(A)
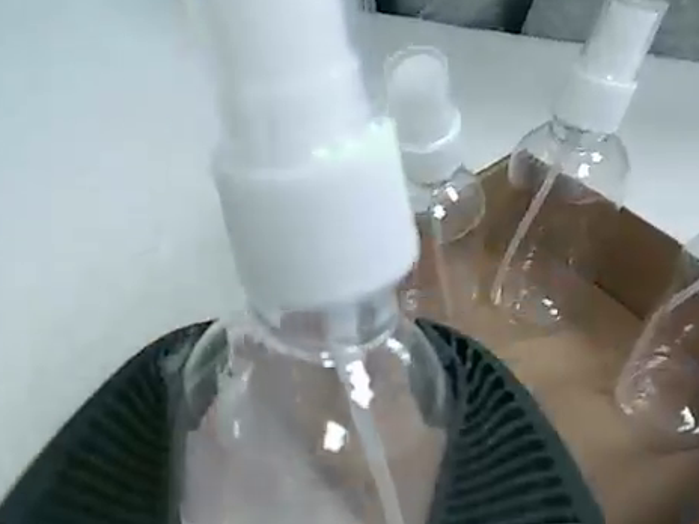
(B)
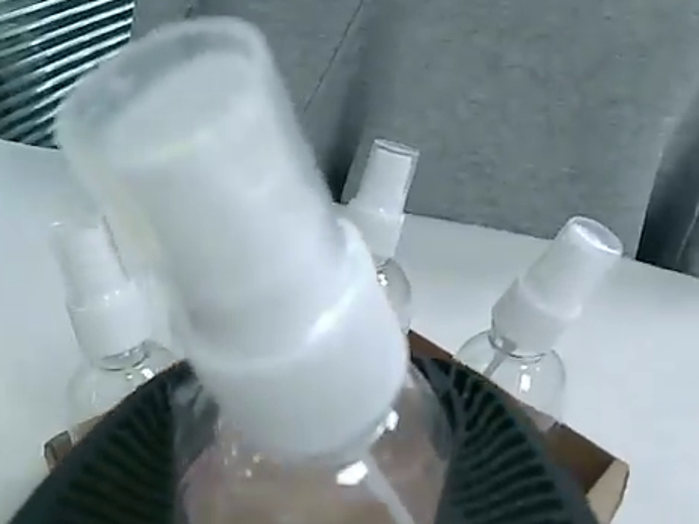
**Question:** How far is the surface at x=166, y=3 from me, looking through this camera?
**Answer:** About 19.5 in.

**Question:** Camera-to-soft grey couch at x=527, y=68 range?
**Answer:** 16.0 in from the camera.

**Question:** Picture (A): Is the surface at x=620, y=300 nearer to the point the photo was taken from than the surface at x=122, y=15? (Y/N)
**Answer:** Y.

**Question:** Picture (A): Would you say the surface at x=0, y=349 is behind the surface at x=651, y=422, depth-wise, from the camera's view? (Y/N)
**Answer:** Y.

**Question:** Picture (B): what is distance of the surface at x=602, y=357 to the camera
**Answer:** The surface at x=602, y=357 sits about 15.2 in away.

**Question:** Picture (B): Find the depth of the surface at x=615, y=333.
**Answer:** 15.9 in or so.

